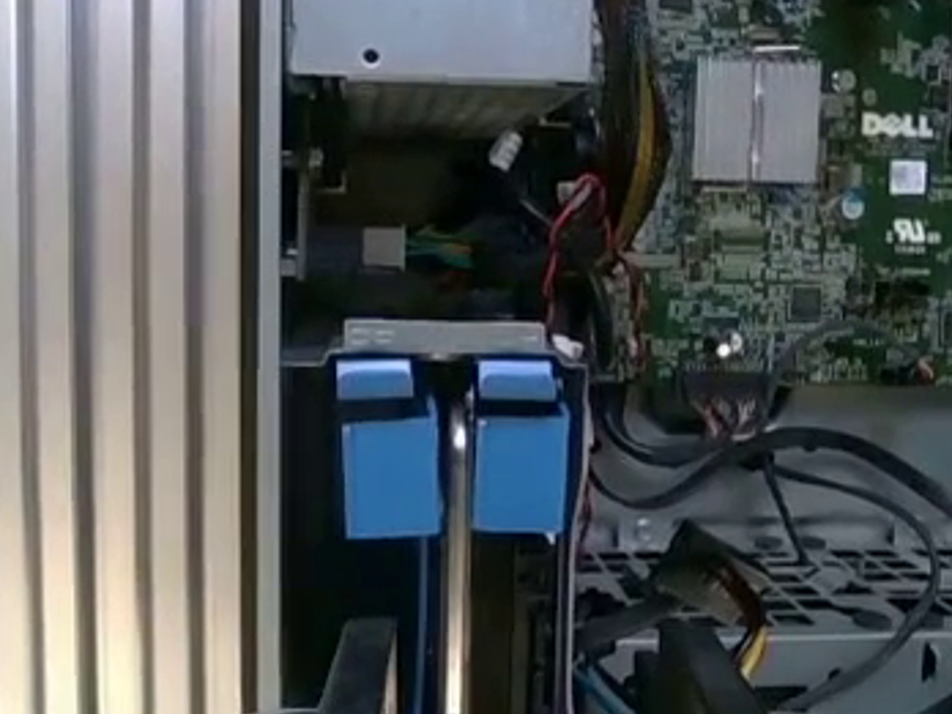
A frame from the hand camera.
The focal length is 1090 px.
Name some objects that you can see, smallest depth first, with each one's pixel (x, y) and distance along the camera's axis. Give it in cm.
- black cable: [600, 335]; 31.6 cm
- black cable: [920, 611]; 31.9 cm
- black cable: [781, 370]; 38.0 cm
- black cable: [611, 417]; 38.6 cm

